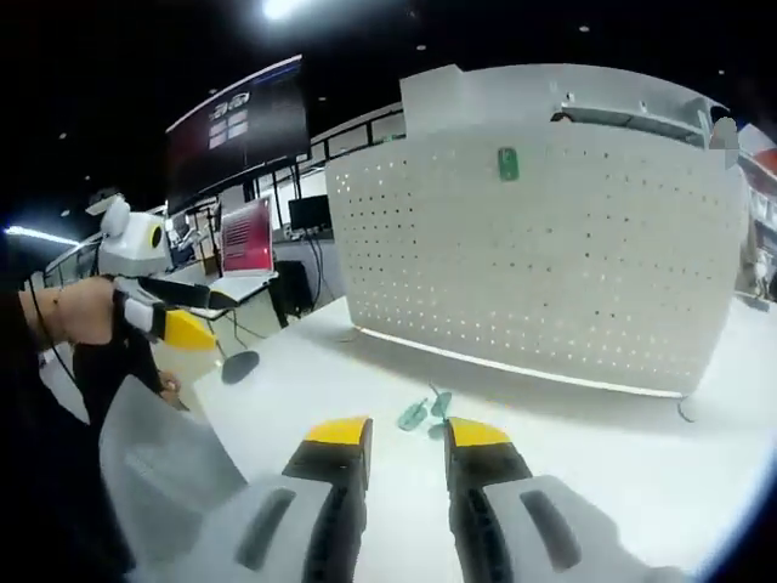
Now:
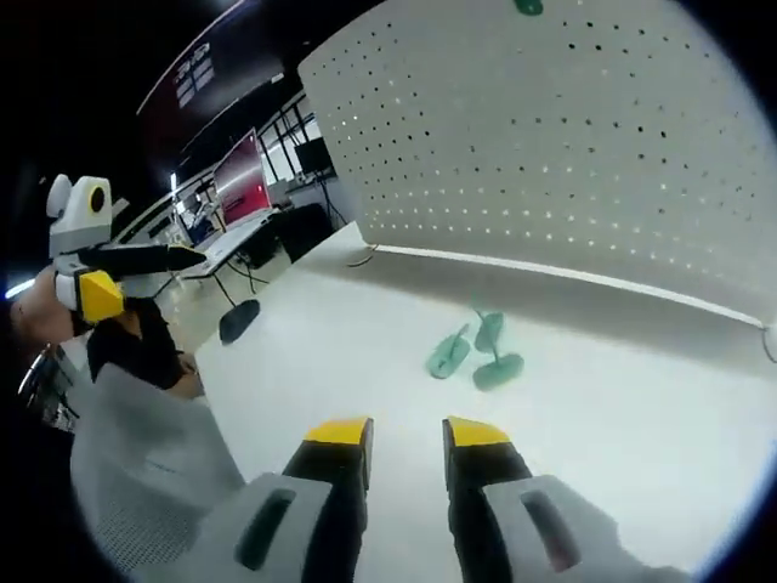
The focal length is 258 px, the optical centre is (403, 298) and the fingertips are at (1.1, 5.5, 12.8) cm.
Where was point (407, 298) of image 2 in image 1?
[383, 373]
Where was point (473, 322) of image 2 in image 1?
[430, 396]
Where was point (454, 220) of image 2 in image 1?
[426, 321]
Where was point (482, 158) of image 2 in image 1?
[456, 271]
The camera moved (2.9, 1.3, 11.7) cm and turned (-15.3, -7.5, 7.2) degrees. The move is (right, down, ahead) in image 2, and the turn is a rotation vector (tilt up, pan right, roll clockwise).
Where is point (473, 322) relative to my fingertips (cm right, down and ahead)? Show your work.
Match in image 1: (430, 396)
Lens distortion: small
With the camera's turn undone = (430, 396) rotated by (15.3, 7.5, -7.2) degrees = (470, 318)
Shift in y = 318 - 322 = -4 px, too small to triangulate
Depth by eye ~ 25.5 cm
Right of the camera ~ 7.1 cm
Down from the camera ~ 2.4 cm
Offset = (right, down, depth) - fingertips = (7.1, 2.4, 25.5) - (1.1, 5.5, 12.8) = (6.0, -3.1, 12.7) cm
Between the fingers? no
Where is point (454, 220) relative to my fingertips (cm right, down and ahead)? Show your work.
Match in image 1: (426, 321)
Lens distortion: too large to triangulate
Depth by eye ~ 31.5 cm
Right of the camera ~ 6.5 cm
Down from the camera ~ -10.0 cm
Offset = (right, down, depth) - fingertips = (6.5, -10.0, 31.5) - (1.1, 5.5, 12.8) = (5.4, -15.5, 18.7) cm
Between the fingers? no
